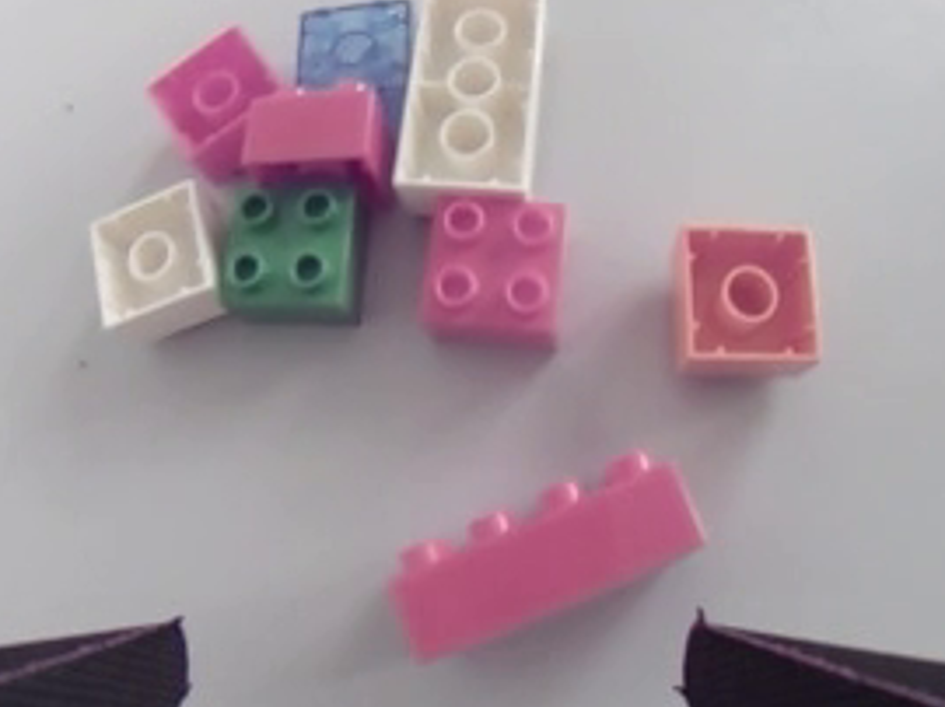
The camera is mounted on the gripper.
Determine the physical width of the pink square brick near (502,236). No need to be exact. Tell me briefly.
Close to 1 in.
